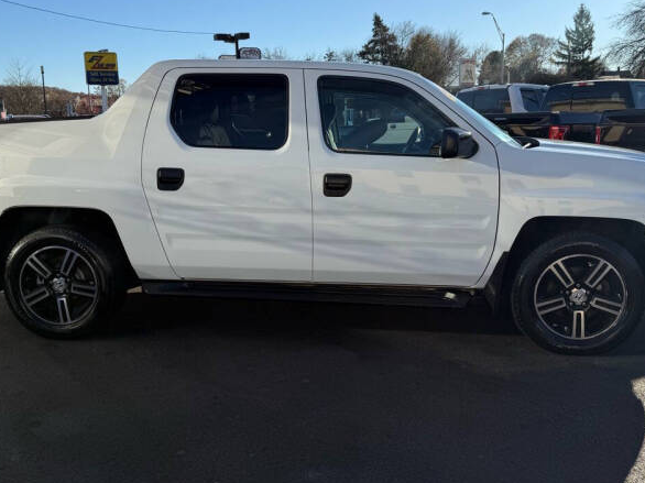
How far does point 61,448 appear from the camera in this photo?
9.59ft

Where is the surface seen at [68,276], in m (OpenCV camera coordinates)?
(-1.84, 0.25, 4.19)

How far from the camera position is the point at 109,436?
10.0 feet

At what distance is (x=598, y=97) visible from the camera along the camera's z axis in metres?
11.0

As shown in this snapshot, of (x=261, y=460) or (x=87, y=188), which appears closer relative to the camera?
(x=261, y=460)

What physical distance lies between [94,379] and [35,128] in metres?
1.80

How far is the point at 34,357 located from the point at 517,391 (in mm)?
3188

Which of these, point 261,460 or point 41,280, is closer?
point 261,460

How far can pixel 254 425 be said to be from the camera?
317 cm

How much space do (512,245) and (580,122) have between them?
5.04 meters

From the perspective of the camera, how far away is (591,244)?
3.90 m

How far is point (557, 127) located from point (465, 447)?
650 cm

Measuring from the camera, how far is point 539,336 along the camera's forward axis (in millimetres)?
4056

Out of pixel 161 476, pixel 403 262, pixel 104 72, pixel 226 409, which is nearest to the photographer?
pixel 161 476

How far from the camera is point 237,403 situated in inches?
134

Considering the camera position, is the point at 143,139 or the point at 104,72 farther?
the point at 104,72

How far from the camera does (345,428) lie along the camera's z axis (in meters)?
3.15

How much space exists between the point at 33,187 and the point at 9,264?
1.99 feet

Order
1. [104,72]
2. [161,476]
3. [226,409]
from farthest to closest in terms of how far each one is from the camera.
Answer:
[104,72] → [226,409] → [161,476]

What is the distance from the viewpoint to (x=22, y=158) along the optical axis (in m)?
3.98

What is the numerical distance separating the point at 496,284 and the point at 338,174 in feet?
4.28

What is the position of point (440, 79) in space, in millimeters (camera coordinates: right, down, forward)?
(11892, -16344, 58808)

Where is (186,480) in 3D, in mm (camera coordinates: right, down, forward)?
(-626, 1094, 2705)
